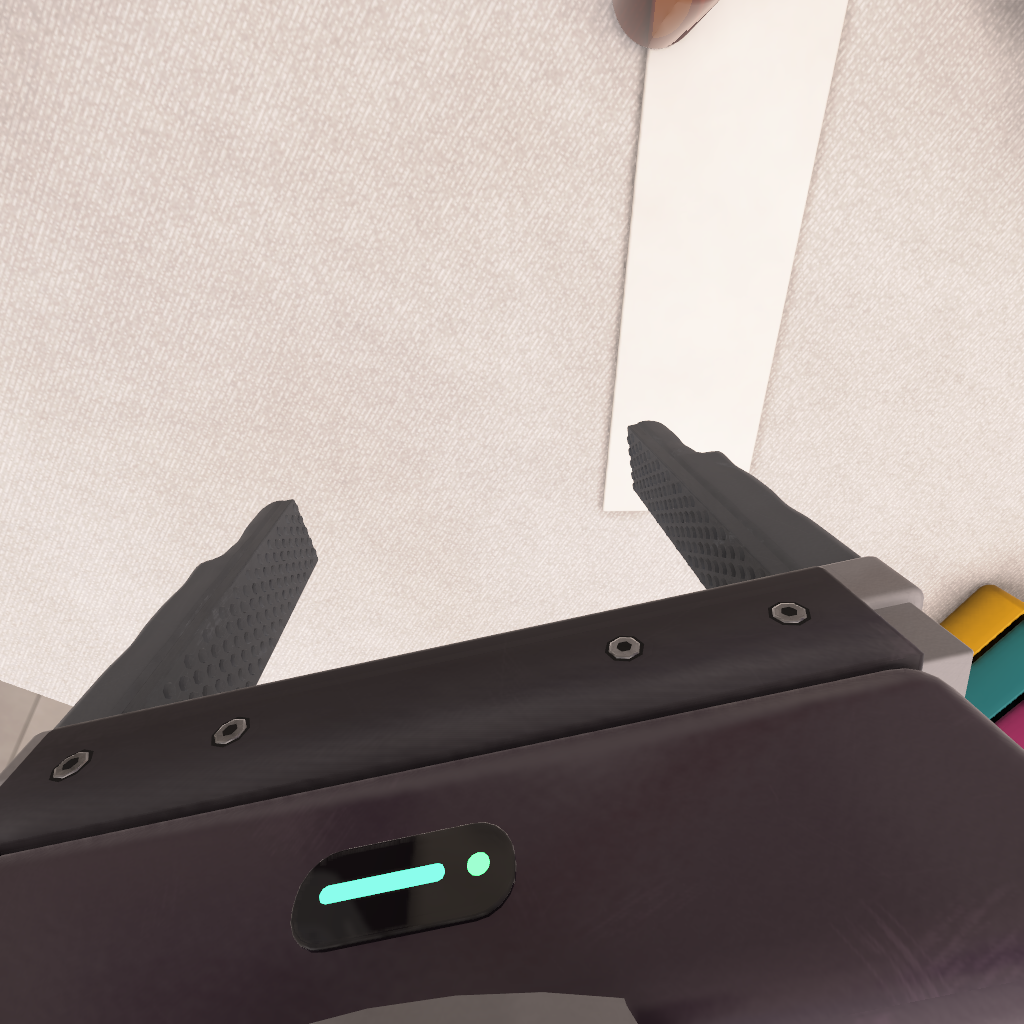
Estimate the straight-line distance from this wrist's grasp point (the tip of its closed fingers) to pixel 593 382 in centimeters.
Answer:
26.0

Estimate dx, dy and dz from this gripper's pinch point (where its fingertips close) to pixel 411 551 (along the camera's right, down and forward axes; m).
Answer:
(-0.070, 0.039, 0.278)

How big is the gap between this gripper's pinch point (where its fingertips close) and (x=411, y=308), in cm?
24.8

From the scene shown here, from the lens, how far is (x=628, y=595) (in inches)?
19.59

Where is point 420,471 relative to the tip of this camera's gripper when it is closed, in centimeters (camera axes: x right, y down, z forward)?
(-5.7, -2.6, 24.9)

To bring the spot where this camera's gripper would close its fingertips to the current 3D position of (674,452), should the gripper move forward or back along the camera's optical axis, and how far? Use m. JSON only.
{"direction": "back", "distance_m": 0.036}

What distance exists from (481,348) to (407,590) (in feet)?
0.702

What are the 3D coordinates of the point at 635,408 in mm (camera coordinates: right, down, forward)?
(95, -79, 422)

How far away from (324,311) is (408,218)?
0.277 ft

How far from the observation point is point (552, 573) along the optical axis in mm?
482

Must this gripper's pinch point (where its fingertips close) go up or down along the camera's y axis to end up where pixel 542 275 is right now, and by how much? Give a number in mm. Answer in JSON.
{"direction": "up", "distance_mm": 159}

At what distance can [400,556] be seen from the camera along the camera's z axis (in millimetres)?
464

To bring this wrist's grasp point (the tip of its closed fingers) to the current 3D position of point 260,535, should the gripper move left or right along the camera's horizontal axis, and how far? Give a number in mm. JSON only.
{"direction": "left", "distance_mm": 57}

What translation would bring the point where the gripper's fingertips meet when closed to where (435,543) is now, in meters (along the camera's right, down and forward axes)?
(-0.049, 0.032, 0.276)

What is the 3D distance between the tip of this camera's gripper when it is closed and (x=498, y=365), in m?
0.243

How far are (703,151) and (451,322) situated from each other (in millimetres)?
197

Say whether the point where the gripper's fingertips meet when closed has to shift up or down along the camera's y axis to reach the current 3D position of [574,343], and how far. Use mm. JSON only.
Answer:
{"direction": "up", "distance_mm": 118}

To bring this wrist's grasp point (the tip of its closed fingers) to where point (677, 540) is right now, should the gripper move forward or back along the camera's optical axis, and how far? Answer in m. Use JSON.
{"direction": "back", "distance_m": 0.038}

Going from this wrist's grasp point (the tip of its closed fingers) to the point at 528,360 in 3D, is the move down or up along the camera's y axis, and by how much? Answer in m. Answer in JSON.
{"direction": "up", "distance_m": 0.106}

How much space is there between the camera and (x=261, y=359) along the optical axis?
39.1 cm
